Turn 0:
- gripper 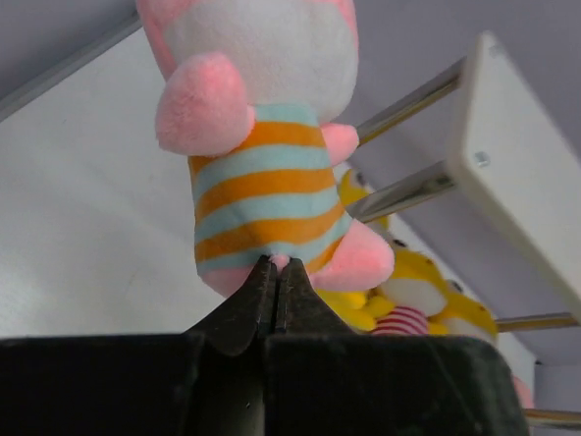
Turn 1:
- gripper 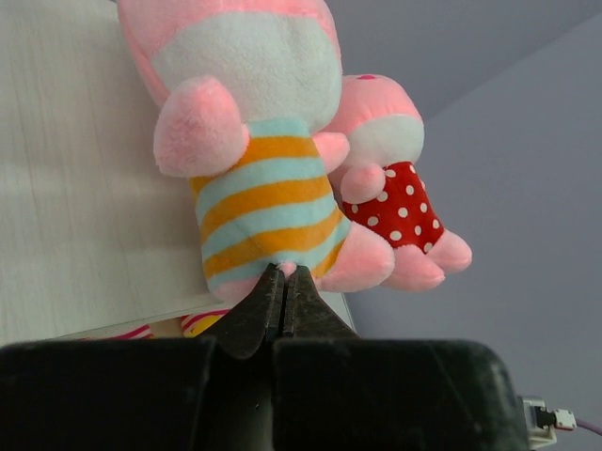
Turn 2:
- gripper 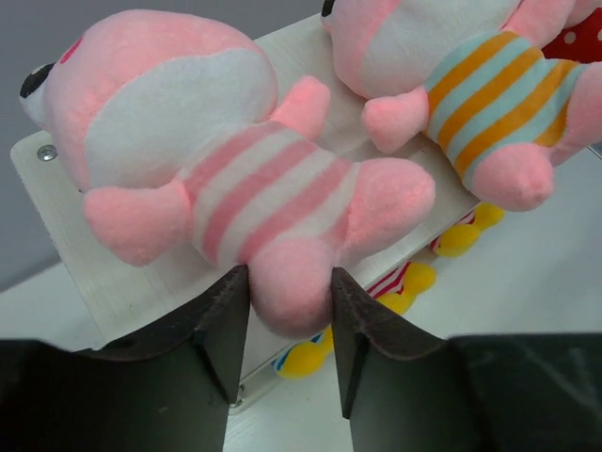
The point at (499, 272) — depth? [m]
0.595 m
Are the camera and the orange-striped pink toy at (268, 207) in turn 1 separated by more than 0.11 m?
yes
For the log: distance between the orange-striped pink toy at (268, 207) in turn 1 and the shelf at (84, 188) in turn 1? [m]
0.090 m
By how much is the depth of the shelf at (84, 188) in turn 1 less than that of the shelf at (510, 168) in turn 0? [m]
0.127 m
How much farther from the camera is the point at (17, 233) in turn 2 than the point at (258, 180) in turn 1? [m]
0.315 m
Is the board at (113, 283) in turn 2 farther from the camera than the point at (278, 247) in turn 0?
yes
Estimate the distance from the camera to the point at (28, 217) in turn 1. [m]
0.146 m
